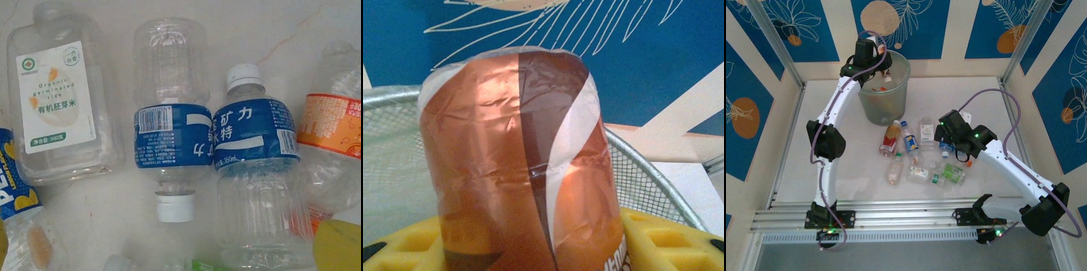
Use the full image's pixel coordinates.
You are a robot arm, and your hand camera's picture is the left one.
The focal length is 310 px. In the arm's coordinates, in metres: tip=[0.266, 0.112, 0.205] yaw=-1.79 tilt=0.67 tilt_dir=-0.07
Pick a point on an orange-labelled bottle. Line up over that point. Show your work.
Orange-labelled bottle: at (343, 126)
Spot straight below the gripper: (181, 204)
Error right in the image ≈ 0.119 m
Error up in the image ≈ 0.056 m
Image right, in the arm's axes = (cos(yaw), sin(yaw)) = (cos(-1.79), sin(-1.79)) = (-0.217, -0.976)
Image up, in the arm's axes = (-sin(yaw), cos(yaw)) = (0.976, -0.217)
Move = error right * image right + error up * image up = 0.119 * (-0.217, -0.976) + 0.056 * (0.976, -0.217) = (0.029, -0.128) m
New position = tip + move = (0.266, 0.112) + (0.029, -0.128) = (0.295, -0.016) m
Distance to move = sqrt(0.029^2 + (-0.128)^2) = 0.131 m
Lined up before moving (within 0.02 m)? 0.131 >= 0.02, so no
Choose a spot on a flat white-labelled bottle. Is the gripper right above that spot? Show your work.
Flat white-labelled bottle: at (58, 97)
Spot straight below the gripper: (181, 204)
Error right in the image ≈ -0.100 m
Error up in the image ≈ 0.084 m
Image right, in the arm's axes = (cos(yaw), sin(yaw)) = (cos(-1.79), sin(-1.79)) = (-0.217, -0.976)
Image up, in the arm's axes = (-sin(yaw), cos(yaw)) = (0.976, -0.217)
Move = error right * image right + error up * image up = -0.100 * (-0.217, -0.976) + 0.084 * (0.976, -0.217) = (0.104, 0.079) m
New position = tip + move = (0.266, 0.112) + (0.104, 0.079) = (0.370, 0.191) m
Distance to move = sqrt(0.104^2 + 0.079^2) = 0.131 m
Lined up (within 0.02 m)? 0.131 >= 0.02, so no
